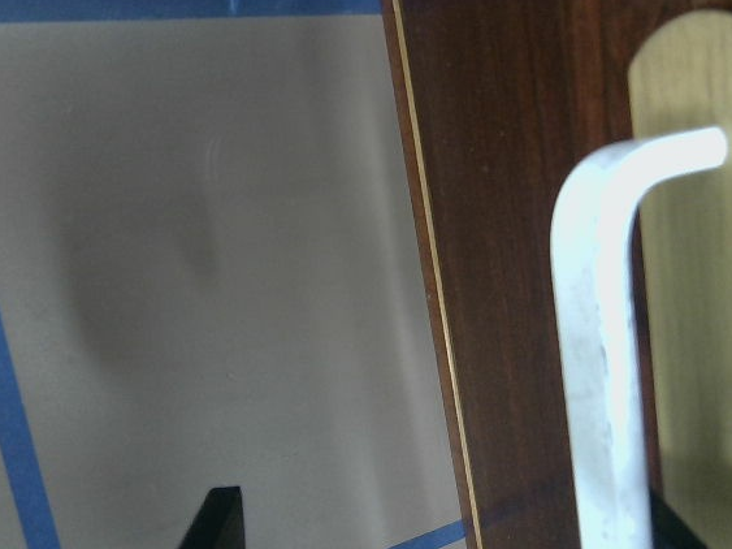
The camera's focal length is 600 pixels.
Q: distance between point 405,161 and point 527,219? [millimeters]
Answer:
82
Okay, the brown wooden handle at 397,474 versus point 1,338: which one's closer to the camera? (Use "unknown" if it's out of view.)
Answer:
unknown
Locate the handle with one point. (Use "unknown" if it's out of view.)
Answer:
601,357
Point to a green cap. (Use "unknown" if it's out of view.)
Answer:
unknown
